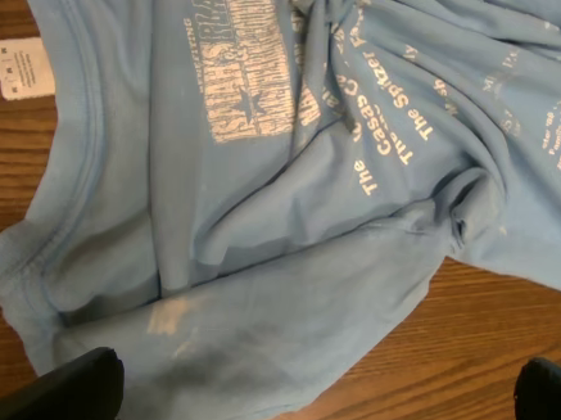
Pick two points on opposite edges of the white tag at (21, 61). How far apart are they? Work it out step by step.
Actual span ≈ 2.6 cm
Opposite edges: (18, 39), (26, 96)
Span in the image = √((26 − 18)² + (96 − 39)²) = 58 px
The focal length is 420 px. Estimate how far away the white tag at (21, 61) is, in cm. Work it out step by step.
Distance from the camera = focal length × actual span ÷ span in the image = 420 × 2.6 ÷ 58 = 18.8 cm
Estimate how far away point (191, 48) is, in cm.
21.3
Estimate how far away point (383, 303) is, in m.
0.259
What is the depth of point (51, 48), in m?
0.197
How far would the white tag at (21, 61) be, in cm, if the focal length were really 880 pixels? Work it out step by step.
Distance from the camera = focal length × actual span ÷ span in the image = 880 × 2.6 ÷ 58 = 39.4 cm
